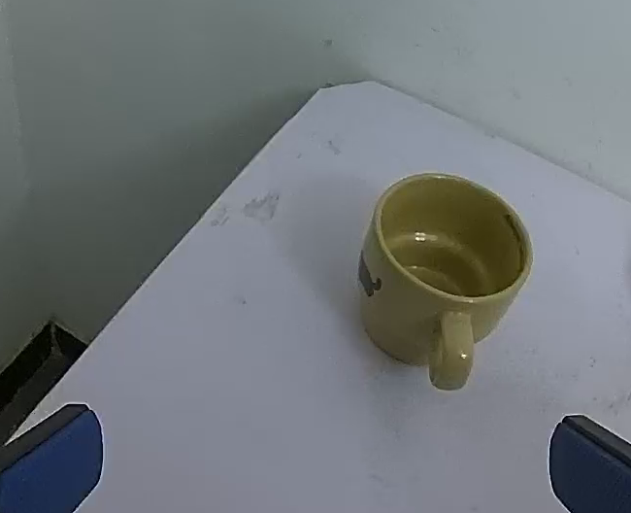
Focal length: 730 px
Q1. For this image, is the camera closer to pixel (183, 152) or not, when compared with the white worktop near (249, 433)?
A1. no

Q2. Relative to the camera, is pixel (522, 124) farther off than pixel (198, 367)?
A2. yes

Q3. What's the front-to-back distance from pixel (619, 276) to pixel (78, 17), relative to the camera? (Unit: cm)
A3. approx. 23 cm

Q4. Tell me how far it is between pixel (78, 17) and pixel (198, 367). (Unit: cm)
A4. approx. 47 cm

